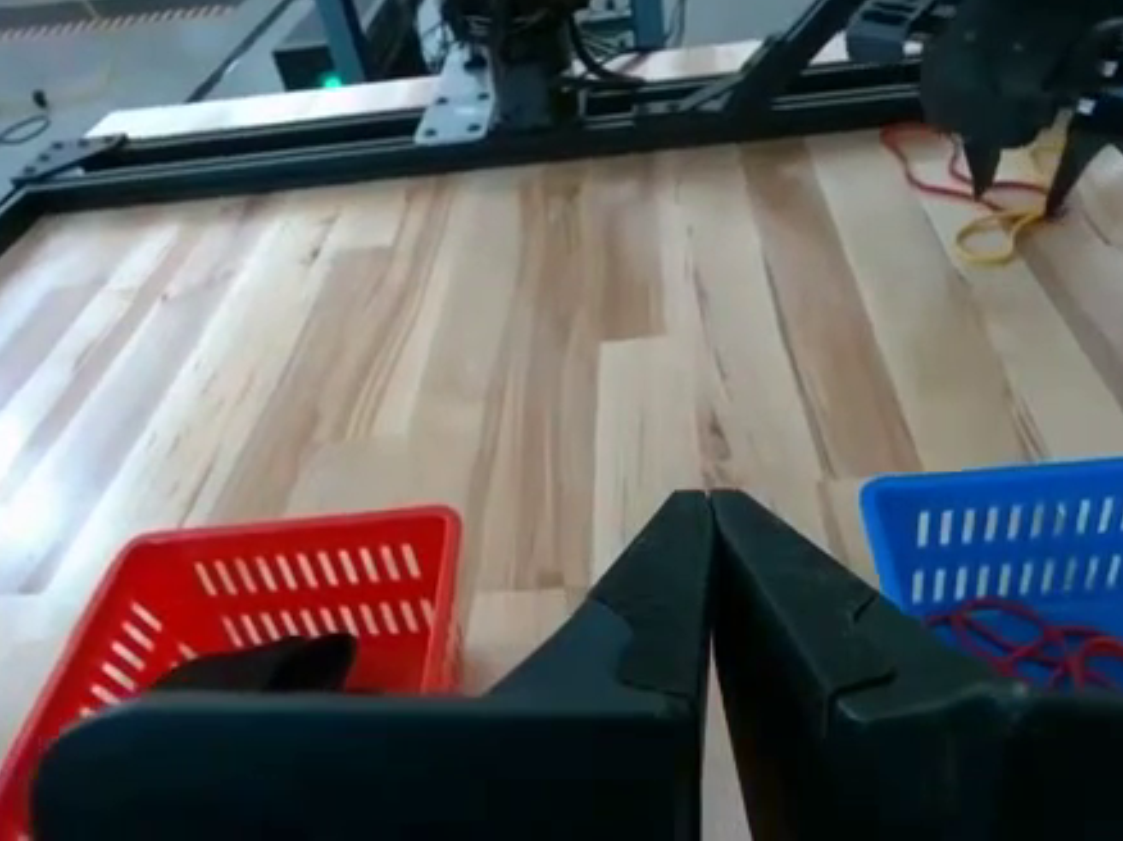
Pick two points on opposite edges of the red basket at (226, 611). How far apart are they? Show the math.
Actual span ~ 12.2 cm
Edges: (33, 705), (460, 554)
Span in the image = sqrt((460 - 33)**2 + (705 - 554)**2) = 453 px
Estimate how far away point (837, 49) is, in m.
0.619
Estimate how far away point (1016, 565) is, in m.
0.267
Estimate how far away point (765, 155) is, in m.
0.543
